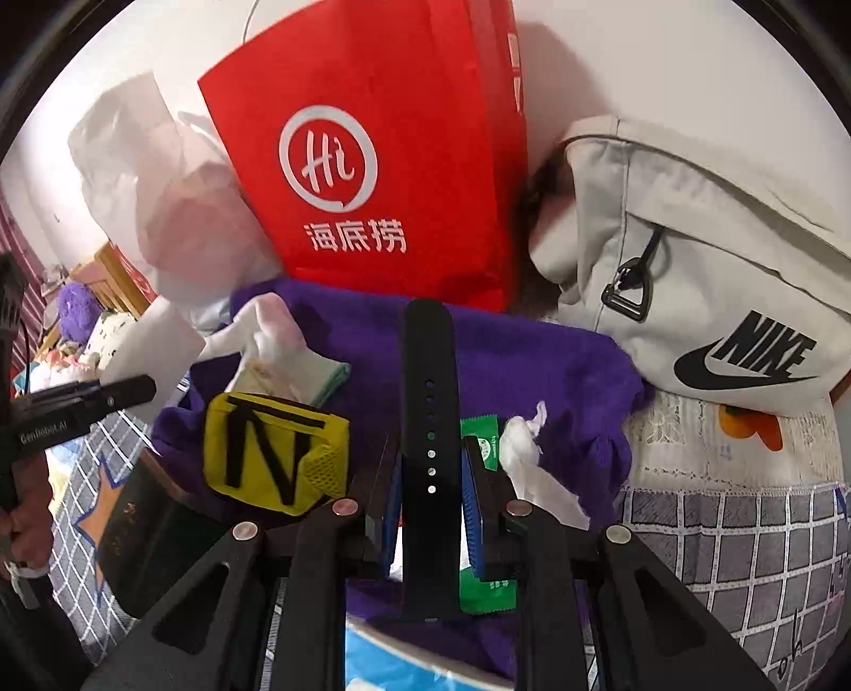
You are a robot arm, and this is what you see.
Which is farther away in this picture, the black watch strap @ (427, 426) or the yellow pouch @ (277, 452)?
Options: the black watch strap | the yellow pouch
the yellow pouch
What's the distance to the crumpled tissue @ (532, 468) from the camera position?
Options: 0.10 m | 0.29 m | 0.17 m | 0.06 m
0.17 m
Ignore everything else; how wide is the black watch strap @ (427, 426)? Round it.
0.02 m
